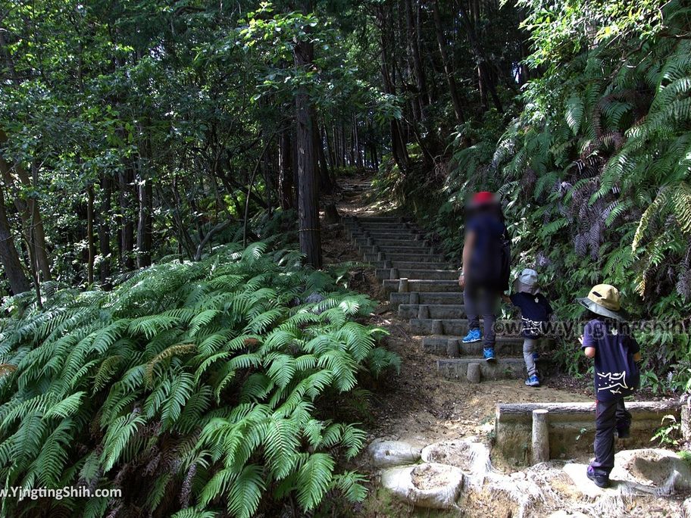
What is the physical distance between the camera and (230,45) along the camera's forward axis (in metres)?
5.75

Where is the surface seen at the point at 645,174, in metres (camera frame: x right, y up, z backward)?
(3.03, 0.85, -4.52)

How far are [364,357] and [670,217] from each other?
312cm

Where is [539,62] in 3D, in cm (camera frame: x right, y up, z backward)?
(261, 264, -603)

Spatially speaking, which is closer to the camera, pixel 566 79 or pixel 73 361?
pixel 73 361

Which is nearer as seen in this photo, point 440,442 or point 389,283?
point 440,442

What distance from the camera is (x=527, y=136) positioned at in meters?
7.08

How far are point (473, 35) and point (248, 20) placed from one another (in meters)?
6.91

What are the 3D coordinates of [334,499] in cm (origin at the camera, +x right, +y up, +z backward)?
(-8, -184, -344)

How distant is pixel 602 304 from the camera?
10.9ft

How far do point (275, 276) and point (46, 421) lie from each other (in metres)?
2.91

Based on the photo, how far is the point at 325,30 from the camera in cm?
592

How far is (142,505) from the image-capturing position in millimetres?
3606

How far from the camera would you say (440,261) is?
28.7ft

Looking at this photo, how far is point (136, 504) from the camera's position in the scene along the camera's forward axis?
366 centimetres

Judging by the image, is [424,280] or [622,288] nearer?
[622,288]

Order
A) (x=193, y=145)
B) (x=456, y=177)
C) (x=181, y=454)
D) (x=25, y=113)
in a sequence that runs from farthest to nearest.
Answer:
(x=456, y=177) → (x=193, y=145) → (x=25, y=113) → (x=181, y=454)

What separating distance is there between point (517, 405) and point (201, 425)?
8.71 ft

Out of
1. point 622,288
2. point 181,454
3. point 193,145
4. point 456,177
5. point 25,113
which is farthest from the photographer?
point 456,177

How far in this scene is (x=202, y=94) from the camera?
22.9 ft

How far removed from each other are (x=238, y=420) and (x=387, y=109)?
448 centimetres

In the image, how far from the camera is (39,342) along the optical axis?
475cm

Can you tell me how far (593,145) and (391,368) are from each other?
3.79 metres
